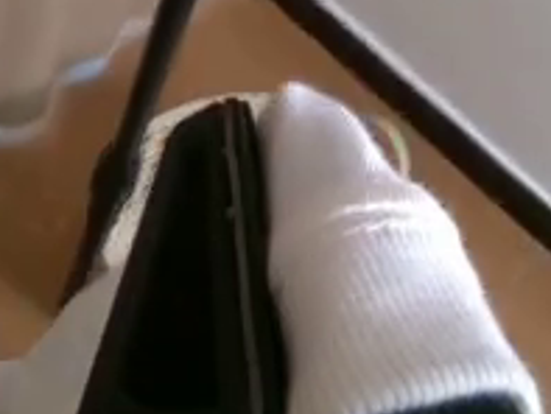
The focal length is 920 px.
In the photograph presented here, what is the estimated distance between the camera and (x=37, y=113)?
1.56 meters

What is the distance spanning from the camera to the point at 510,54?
1532 millimetres

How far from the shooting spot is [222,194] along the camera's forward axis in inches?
3.92

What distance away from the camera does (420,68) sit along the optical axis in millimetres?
1669

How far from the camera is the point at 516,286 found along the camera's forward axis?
5.551ft

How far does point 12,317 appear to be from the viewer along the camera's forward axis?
1.37 meters

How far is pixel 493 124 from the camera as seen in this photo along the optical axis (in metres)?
1.64

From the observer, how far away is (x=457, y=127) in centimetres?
169.7

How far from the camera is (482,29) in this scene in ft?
5.04
